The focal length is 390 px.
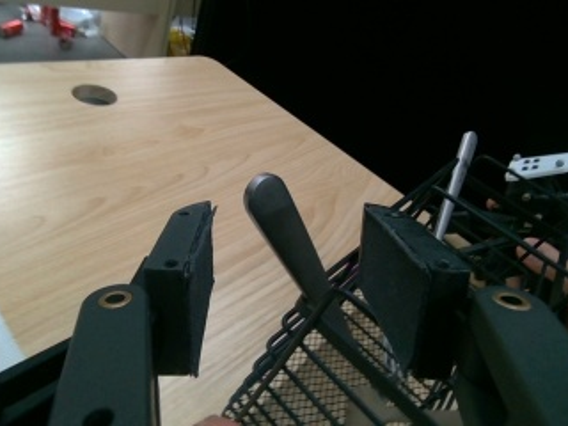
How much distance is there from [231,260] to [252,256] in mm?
21

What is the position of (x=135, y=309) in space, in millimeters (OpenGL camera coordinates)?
(-25, -16, -63)

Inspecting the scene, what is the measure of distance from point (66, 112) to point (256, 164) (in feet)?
0.684

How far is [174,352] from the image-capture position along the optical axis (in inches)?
3.03

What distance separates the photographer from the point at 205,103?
0.506 m

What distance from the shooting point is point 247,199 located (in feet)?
0.334

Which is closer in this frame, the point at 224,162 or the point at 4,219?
the point at 4,219

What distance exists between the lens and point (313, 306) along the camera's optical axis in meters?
0.132

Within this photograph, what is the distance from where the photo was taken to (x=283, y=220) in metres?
0.109

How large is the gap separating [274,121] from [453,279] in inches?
19.02

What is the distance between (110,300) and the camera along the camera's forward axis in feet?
0.215

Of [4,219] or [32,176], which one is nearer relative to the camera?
[4,219]

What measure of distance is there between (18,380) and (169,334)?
2.6 centimetres

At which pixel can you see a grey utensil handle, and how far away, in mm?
(281, 231), 110 mm

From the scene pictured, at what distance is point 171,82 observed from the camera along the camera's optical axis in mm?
520

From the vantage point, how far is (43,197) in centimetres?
29.1

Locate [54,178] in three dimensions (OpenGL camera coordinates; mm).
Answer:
(-195, 29, -311)

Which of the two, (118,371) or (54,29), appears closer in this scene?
(118,371)
